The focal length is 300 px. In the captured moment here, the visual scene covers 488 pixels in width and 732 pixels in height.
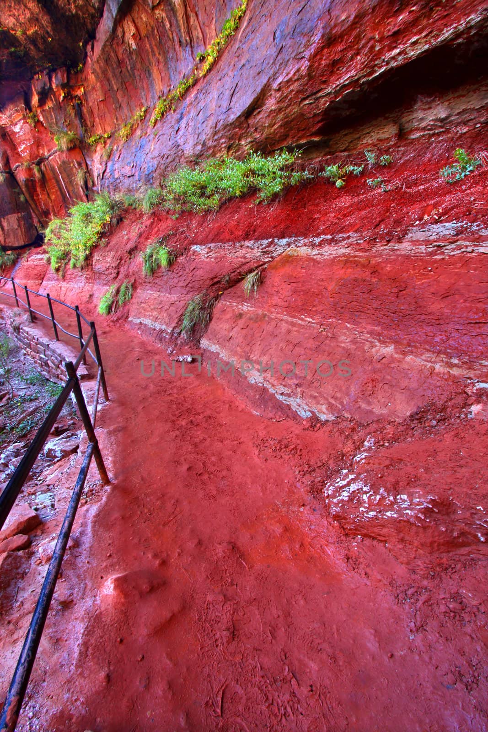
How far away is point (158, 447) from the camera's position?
11.7 ft

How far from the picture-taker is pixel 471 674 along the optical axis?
142cm

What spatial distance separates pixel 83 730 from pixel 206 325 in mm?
5260

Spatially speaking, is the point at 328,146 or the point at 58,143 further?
the point at 58,143

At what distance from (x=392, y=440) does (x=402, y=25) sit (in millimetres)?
4619

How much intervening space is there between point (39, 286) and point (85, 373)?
1080 centimetres

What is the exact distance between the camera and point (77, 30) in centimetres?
1044

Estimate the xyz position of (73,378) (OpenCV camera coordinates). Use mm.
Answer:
(-1244, 92, 2209)

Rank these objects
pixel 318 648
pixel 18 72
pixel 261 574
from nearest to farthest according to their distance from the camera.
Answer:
pixel 318 648 < pixel 261 574 < pixel 18 72

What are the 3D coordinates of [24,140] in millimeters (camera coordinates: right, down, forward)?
(-10541, -10815, 14516)

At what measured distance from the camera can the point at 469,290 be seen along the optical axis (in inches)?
113

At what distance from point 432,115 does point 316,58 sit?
194cm

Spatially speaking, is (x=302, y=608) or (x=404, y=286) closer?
(x=302, y=608)

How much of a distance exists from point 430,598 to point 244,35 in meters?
9.03

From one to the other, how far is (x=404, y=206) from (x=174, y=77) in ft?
29.6

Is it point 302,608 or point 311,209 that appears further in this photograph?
point 311,209

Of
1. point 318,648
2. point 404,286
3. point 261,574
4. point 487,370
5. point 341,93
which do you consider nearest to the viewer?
point 318,648

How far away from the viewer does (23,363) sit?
7.56m

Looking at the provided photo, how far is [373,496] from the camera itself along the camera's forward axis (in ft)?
7.61

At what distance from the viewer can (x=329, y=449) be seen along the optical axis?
123 inches

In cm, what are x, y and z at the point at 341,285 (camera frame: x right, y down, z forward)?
(124, -102, 384)

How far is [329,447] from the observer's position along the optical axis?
316 cm

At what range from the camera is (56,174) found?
46.7 ft
